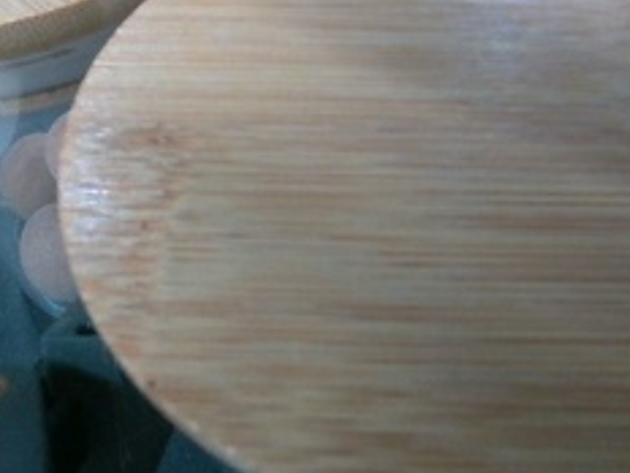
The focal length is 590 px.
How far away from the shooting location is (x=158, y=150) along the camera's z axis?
49 mm

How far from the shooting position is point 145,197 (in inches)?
1.84

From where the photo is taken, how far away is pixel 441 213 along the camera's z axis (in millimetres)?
45

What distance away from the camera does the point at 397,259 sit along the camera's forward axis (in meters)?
0.043

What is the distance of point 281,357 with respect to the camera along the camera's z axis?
4.0 cm

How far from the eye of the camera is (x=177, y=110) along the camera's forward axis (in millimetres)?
51

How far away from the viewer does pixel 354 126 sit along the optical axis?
50 millimetres

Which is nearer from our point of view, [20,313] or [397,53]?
[397,53]

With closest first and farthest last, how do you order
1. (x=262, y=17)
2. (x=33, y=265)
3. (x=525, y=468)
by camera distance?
1. (x=525, y=468)
2. (x=262, y=17)
3. (x=33, y=265)

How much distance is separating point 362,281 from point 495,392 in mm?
12

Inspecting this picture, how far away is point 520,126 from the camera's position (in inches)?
1.94

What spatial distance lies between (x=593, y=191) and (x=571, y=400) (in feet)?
0.057

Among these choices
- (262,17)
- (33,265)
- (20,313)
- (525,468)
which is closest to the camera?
(525,468)

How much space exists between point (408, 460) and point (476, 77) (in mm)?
34

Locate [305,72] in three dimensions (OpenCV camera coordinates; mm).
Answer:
(-1, -15, 53)

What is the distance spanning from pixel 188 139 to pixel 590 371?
3.5 centimetres

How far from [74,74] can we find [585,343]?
0.211 ft

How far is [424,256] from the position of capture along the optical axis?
4.3cm

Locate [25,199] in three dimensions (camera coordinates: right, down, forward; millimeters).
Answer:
(-46, -6, 96)

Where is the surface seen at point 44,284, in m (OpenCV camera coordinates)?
(-0.054, 0.009, 0.121)

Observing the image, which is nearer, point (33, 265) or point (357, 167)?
point (357, 167)

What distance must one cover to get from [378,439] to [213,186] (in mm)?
23

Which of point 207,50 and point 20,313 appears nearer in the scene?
point 207,50
